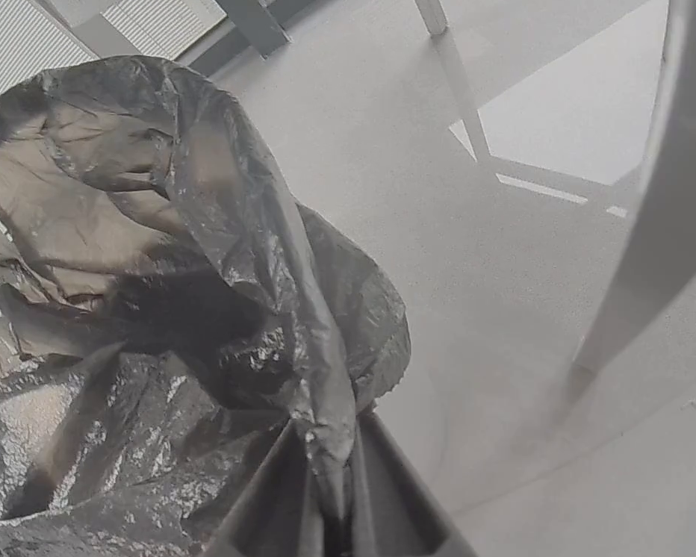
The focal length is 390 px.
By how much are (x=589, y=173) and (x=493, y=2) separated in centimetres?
33.7

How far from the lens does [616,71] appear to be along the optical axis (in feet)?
1.175

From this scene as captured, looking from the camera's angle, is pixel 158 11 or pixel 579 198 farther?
pixel 158 11

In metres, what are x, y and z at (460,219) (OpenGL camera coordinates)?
(0.120, 0.060, -0.404)

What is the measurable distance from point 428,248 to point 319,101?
32.5 centimetres

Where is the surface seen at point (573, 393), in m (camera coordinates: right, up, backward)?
(0.191, -0.102, -0.305)

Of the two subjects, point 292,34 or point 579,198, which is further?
point 292,34

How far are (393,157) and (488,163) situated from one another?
0.123 metres

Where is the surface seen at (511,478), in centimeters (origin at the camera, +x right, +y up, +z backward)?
(13.8, -17.4, -30.7)

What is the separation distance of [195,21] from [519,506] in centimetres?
101.2

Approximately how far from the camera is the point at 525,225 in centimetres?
36.8

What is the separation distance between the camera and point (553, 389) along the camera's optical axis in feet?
1.029

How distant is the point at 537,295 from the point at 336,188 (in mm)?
282

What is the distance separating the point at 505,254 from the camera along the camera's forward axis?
0.370 metres

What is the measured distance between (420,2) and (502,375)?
49.5 centimetres

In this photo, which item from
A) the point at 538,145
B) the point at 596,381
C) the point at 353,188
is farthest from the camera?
the point at 353,188

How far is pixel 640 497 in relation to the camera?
24.9cm

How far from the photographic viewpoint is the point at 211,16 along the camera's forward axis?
0.726 metres

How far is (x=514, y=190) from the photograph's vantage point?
0.383 metres

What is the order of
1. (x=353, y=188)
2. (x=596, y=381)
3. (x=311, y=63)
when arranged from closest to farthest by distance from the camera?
1. (x=596, y=381)
2. (x=353, y=188)
3. (x=311, y=63)

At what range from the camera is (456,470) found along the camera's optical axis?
0.331 meters

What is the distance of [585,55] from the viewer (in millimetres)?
383

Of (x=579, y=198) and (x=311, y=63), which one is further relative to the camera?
(x=311, y=63)
